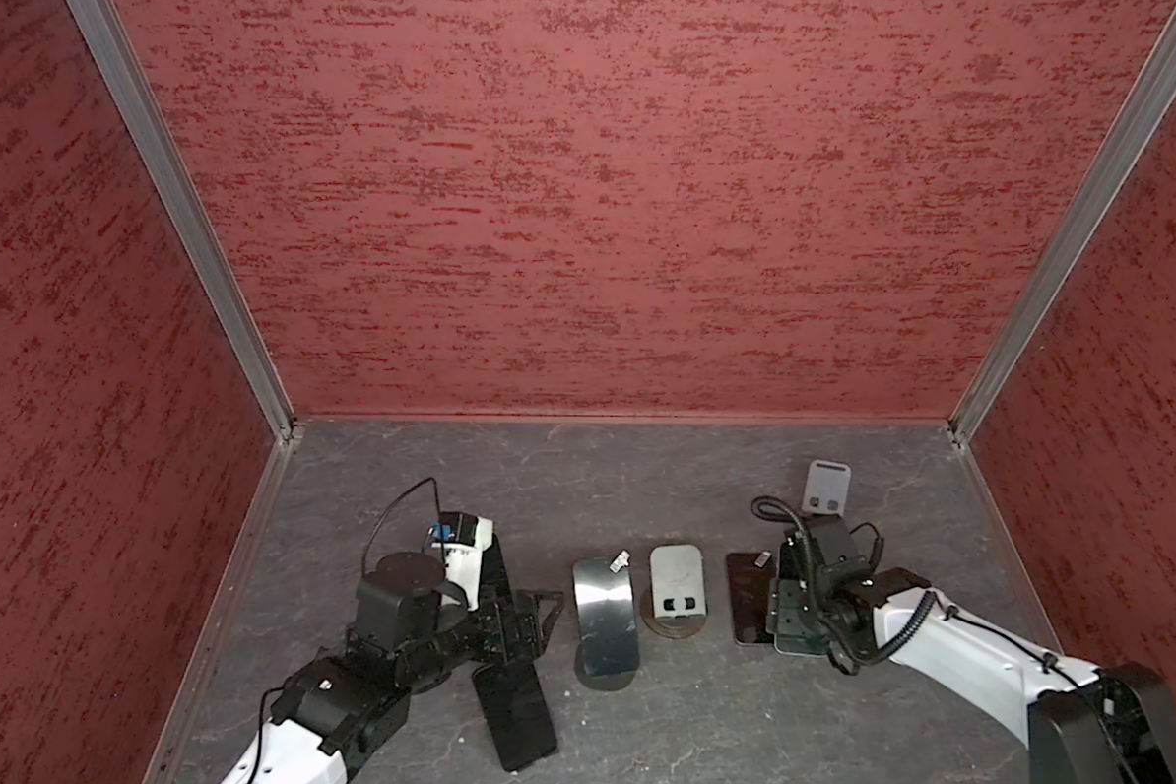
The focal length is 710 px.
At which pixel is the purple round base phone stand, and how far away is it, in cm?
(826, 491), 103.9 cm
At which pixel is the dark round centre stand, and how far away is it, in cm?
(610, 667), 88.5 cm
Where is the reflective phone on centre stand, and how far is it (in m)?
(608, 657), 0.889 m
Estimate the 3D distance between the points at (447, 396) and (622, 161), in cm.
50.1
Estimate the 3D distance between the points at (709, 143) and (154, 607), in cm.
91.6
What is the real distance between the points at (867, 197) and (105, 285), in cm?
94.5
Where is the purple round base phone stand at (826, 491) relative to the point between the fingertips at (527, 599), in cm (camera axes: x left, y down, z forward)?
-41.2, -11.5, 26.4
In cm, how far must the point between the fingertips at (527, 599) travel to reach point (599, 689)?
22.2
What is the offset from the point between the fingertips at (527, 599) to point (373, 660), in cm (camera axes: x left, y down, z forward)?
10.7, 1.9, -19.6
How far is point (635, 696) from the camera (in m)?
0.93
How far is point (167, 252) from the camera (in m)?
0.94
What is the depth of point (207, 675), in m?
0.97
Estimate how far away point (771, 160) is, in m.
0.90
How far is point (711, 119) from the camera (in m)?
0.86
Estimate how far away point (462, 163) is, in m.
0.91
